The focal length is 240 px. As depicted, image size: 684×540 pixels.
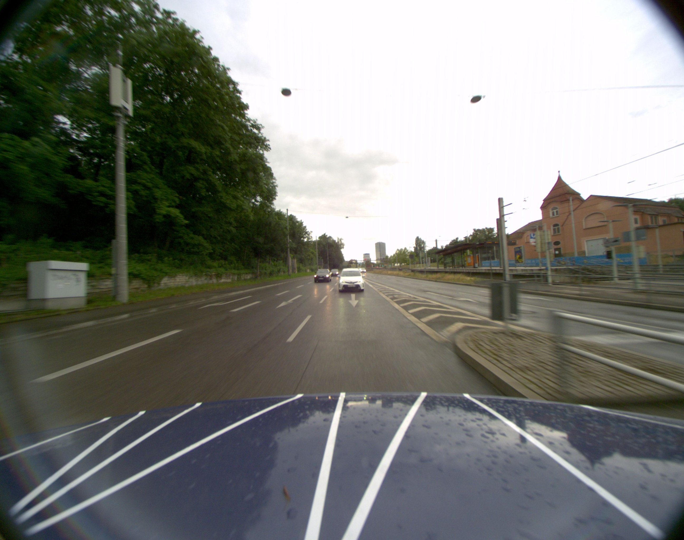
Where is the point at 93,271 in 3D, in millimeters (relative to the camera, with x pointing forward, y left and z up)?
(11474, 11924, 76)

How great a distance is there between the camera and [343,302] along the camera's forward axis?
38.8 feet

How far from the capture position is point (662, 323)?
6.66m

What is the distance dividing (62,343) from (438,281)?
23.8m

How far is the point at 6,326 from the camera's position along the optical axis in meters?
7.33

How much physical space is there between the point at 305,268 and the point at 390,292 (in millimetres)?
47345

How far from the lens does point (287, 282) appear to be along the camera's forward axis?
29.2 meters

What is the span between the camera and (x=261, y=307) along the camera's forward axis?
36.6ft

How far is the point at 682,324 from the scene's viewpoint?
6521mm

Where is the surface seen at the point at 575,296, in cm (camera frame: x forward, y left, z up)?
(1113, -1076, -111)

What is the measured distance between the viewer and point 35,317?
8.60 m

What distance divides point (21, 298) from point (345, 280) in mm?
14266

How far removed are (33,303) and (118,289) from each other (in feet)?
8.23

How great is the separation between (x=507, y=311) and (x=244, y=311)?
9287mm

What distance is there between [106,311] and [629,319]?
18659 mm

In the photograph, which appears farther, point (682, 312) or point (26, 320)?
point (26, 320)

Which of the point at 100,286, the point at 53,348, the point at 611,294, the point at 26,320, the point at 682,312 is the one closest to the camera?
the point at 53,348

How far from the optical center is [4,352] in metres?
5.47

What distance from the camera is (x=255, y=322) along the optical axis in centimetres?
814

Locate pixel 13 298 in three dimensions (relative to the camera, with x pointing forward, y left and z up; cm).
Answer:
(889, 1223, -95)

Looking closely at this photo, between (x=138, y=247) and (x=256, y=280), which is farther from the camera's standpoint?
(x=256, y=280)

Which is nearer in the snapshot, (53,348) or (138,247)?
(53,348)

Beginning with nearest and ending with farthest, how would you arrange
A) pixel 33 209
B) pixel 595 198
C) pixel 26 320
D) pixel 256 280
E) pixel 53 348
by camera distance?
pixel 53 348, pixel 26 320, pixel 33 209, pixel 256 280, pixel 595 198
